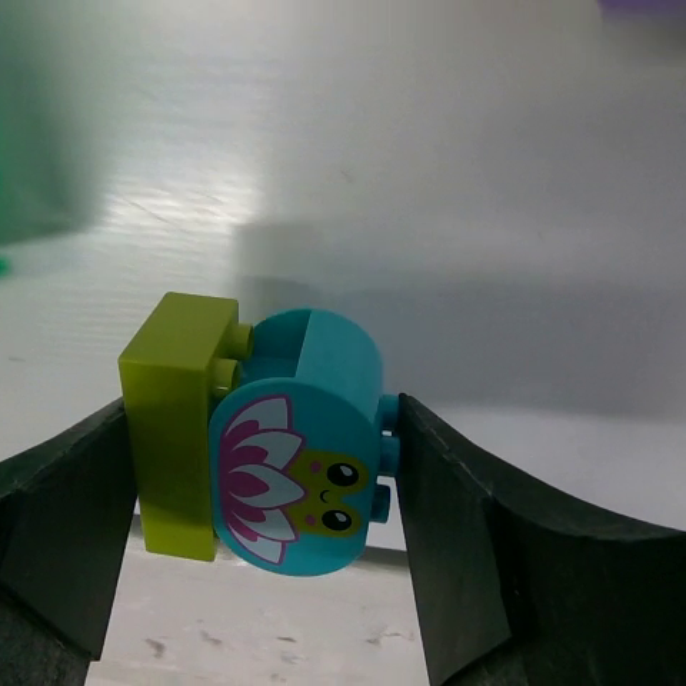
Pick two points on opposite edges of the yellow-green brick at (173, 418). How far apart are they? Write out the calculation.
Physical span ≈ 6.8 cm
Opposite edges: (150, 550), (195, 296)
Span in the image = √((195 - 150)² + (550 - 296)²) = 258 px
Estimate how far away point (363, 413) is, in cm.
11.9
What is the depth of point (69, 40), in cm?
15.1
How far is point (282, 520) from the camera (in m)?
0.135
